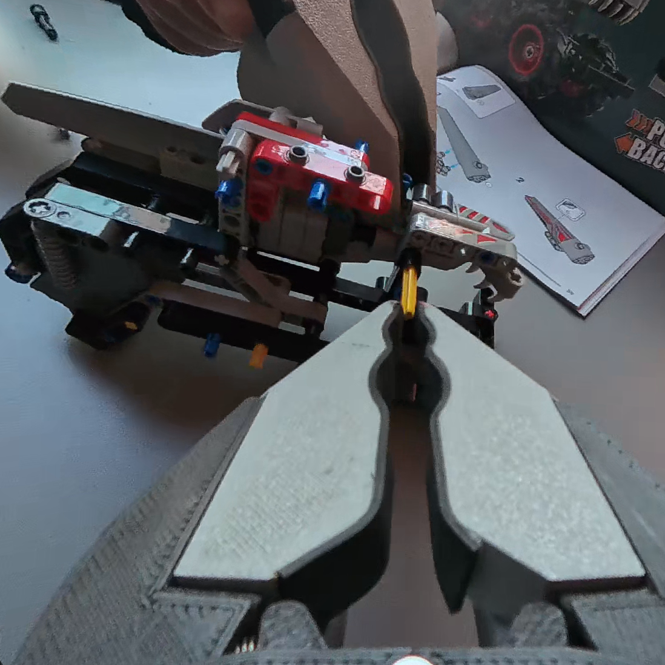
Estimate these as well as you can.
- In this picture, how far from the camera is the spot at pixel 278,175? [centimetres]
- ~14.1 cm
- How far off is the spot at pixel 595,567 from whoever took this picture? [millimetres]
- ~59 mm
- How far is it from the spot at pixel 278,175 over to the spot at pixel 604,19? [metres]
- ~0.259 m
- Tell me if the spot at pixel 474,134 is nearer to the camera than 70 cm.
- yes
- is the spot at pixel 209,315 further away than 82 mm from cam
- yes
